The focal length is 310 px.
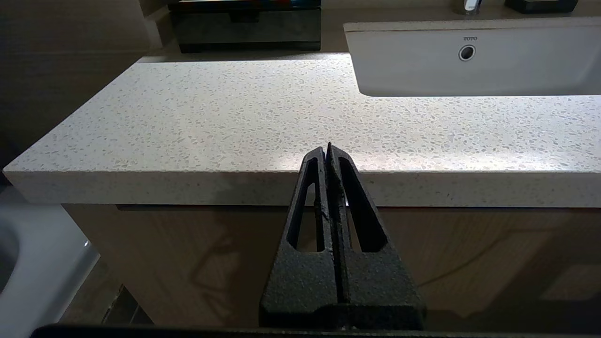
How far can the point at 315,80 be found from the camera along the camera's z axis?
37.7 cm

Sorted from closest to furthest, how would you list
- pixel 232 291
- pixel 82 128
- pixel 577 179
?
1. pixel 577 179
2. pixel 82 128
3. pixel 232 291

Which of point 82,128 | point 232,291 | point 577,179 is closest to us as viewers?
point 577,179

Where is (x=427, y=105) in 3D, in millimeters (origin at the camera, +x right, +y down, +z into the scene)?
(133, -72, 323)

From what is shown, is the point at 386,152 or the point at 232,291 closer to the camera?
the point at 386,152

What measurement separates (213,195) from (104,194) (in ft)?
0.33

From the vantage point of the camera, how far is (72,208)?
11.31 inches

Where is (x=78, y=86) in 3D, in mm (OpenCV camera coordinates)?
(-402, -158, 545)

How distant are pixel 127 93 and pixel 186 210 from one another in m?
0.19

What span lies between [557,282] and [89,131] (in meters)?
0.54

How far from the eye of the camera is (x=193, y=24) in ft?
1.45

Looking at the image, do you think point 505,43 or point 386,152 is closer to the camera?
point 386,152

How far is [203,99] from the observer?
0.35 m

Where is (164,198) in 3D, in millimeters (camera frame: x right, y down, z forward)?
(-123, 22, 273)

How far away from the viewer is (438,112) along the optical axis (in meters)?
0.31

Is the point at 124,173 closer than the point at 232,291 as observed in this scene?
Yes

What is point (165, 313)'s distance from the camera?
1.432 feet

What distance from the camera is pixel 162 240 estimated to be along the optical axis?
1.033ft

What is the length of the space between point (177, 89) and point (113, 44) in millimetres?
226

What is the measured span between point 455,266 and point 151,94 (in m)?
0.40

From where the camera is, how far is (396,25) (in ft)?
1.86

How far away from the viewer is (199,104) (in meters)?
0.34

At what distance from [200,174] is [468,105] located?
276mm
